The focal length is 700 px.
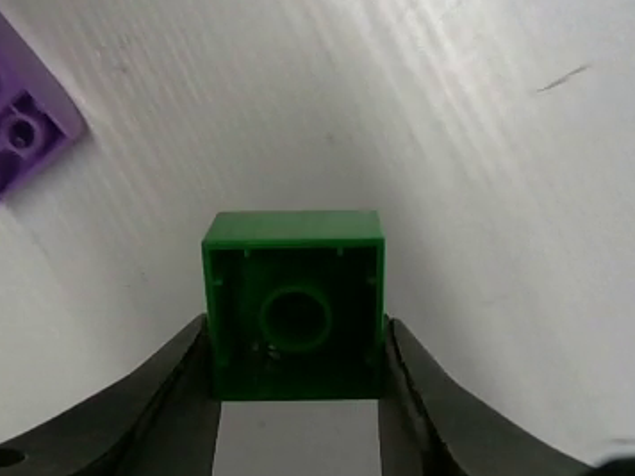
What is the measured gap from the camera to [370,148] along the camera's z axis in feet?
0.608

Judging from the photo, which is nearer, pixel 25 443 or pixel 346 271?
pixel 25 443

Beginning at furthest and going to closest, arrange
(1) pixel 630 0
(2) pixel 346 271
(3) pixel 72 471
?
1. (1) pixel 630 0
2. (2) pixel 346 271
3. (3) pixel 72 471

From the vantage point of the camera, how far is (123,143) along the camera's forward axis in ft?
0.616

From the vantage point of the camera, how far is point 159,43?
18.1 centimetres

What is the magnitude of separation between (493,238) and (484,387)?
4.4 centimetres

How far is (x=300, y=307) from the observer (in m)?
0.137

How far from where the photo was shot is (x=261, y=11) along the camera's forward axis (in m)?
0.178

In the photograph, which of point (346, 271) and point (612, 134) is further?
point (612, 134)

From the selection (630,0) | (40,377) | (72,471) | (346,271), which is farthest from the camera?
(40,377)

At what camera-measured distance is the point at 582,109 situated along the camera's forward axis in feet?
0.593

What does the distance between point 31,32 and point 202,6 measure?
0.045 metres

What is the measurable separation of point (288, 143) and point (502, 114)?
0.056 m

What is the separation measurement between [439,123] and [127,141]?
0.271ft

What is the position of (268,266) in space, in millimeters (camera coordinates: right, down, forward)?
(-9, 6, 135)

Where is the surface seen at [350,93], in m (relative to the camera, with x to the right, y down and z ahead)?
(0.009, -0.037, 0.182)

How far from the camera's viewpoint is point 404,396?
0.329ft

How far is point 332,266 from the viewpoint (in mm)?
134

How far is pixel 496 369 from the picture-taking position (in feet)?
0.650

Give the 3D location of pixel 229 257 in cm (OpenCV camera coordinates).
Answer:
(-1.7, 0.4, 13.4)

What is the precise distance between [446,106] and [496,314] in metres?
0.060

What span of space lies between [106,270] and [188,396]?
0.102 metres
